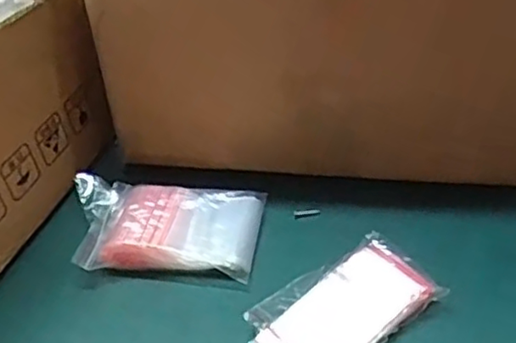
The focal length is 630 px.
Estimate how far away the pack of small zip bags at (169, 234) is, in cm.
46.4
